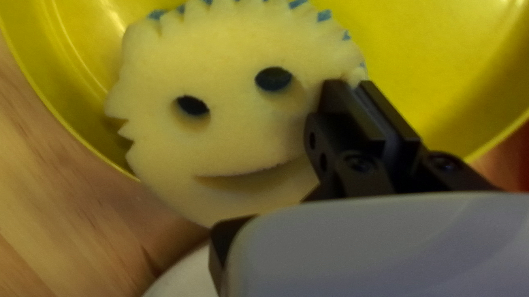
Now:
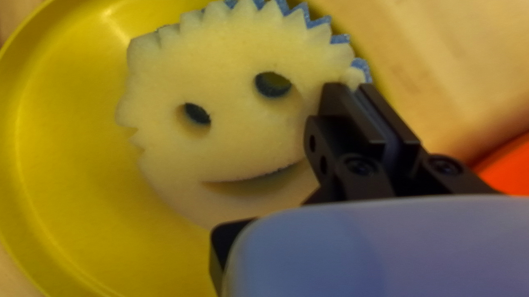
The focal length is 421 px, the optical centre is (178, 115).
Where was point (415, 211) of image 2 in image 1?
on the gripper
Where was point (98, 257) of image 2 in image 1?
hidden
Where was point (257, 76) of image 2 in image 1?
moved
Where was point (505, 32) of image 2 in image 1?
out of view
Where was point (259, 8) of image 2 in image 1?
moved
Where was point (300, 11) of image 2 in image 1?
moved
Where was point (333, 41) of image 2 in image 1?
moved
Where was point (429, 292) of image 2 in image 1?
on the gripper
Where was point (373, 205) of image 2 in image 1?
on the gripper
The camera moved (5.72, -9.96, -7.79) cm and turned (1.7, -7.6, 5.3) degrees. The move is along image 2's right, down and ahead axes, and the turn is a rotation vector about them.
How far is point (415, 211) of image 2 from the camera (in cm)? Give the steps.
Same point in image 1: it moves with the camera, so can't triangulate
Depth ≈ 7.7 cm
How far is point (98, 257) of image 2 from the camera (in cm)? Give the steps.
Same point in image 1: hidden, so can't triangulate
Depth ≈ 29.7 cm
